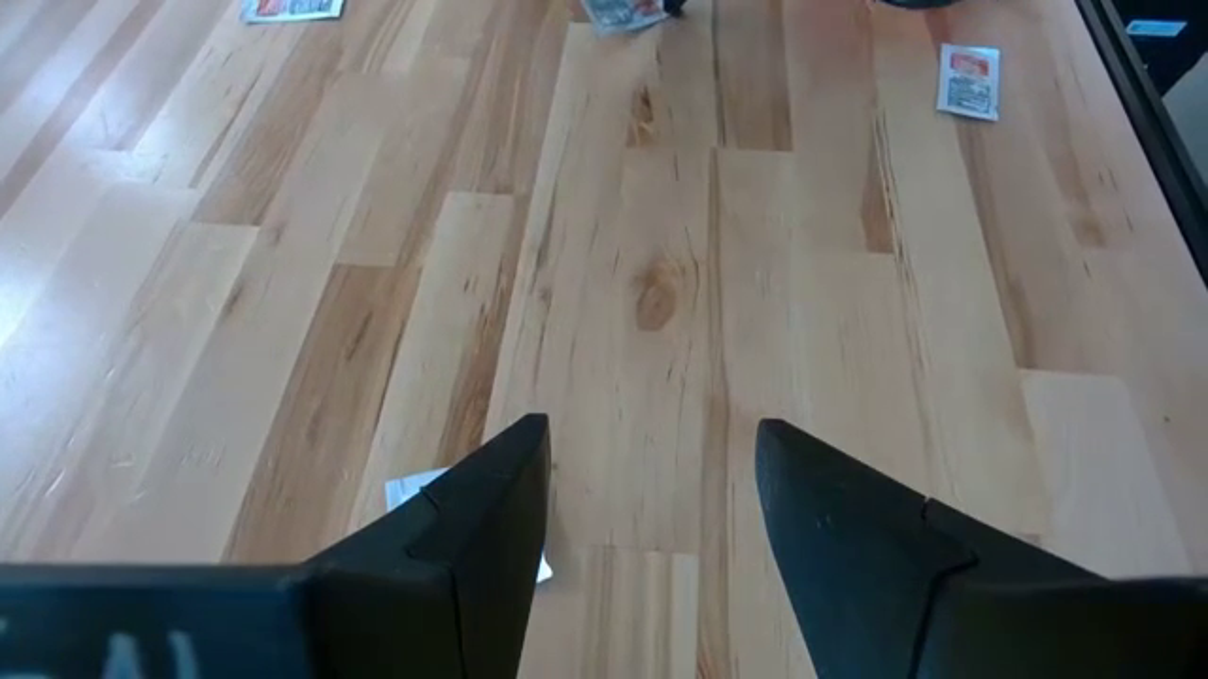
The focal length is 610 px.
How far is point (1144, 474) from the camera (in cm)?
23.6
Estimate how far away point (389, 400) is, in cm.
25.6
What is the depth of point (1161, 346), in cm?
26.4
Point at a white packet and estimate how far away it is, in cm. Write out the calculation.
Position in the image: (967, 63)
Edge pixels: (941, 80), (997, 84)
Apparent span = sqrt((997 - 941)^2 + (84 - 80)^2) = 56 px
Actual span ≈ 3.2 cm
Depth = focal length * actual span / apparent span = 610 * 3.2 / 56 = 34.9 cm
